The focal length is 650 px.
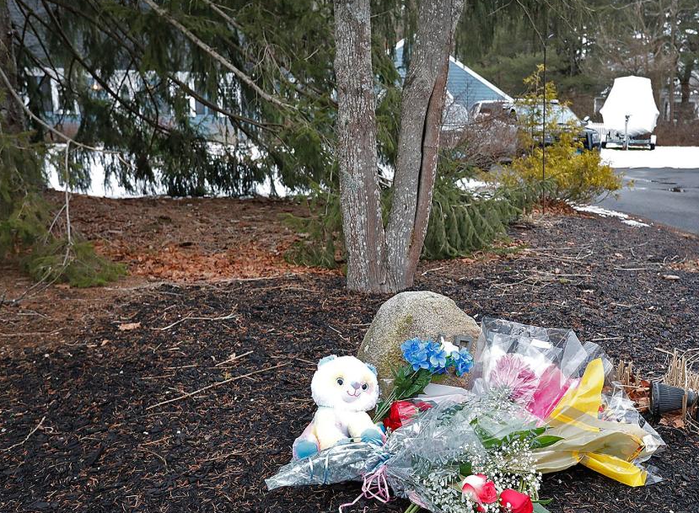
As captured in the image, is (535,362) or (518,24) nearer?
(535,362)

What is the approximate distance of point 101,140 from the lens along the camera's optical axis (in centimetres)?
802

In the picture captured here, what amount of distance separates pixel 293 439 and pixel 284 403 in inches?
12.9

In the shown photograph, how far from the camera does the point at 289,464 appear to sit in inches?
95.2

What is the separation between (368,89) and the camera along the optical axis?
434 cm

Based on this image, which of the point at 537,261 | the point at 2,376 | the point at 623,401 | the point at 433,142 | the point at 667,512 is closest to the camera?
the point at 667,512

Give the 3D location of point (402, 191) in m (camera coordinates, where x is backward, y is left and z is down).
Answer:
(-4.56, -0.37, -0.45)

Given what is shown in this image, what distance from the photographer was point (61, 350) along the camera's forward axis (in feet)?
11.9

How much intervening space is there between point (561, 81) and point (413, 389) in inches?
1052

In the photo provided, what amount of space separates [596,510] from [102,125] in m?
7.25

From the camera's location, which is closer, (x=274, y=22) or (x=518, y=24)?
(x=274, y=22)

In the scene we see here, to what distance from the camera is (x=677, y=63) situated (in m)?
28.4

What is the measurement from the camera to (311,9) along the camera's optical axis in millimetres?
6101

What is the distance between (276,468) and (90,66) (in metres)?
6.64

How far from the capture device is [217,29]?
18.9 ft

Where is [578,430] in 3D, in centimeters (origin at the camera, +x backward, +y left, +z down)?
(-243, -86, 65)

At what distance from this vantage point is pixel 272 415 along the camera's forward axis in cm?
298

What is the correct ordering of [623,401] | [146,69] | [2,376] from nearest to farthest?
1. [623,401]
2. [2,376]
3. [146,69]

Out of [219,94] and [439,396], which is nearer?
[439,396]

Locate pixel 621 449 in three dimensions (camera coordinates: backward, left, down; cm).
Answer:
(-242, -101, 72)

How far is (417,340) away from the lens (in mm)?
2697

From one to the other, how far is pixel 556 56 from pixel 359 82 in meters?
22.8

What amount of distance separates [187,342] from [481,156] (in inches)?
223
